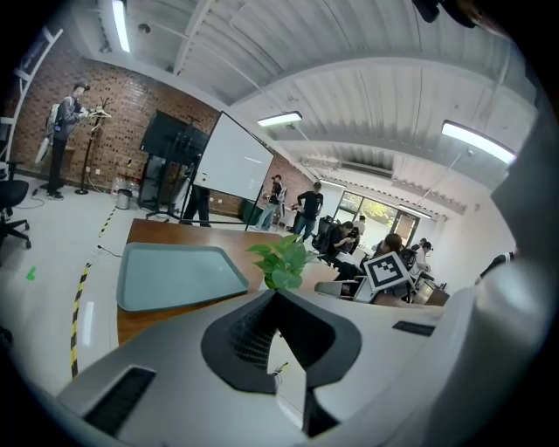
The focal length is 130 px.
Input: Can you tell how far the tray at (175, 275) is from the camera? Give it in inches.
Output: Approx. 11.9 inches.
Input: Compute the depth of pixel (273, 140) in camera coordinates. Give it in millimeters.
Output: Approx. 3909 millimeters.
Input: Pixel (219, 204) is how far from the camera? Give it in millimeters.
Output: Approx. 3436 millimeters.
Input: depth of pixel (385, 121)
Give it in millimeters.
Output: Approx. 1603 millimeters.
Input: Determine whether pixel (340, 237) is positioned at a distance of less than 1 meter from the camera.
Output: No.
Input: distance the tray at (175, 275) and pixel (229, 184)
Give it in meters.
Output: Approx. 1.636 meters.
